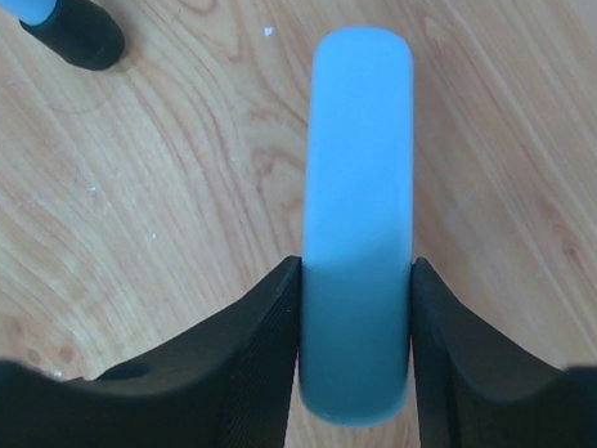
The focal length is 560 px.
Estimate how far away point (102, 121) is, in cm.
18.3
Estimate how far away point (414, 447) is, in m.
0.189
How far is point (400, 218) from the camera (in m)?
0.139
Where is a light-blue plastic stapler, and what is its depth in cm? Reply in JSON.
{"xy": [357, 149], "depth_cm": 14.1}
